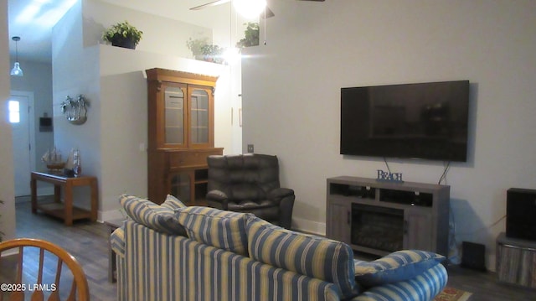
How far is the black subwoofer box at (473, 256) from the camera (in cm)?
354.3
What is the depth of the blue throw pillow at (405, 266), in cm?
157.3
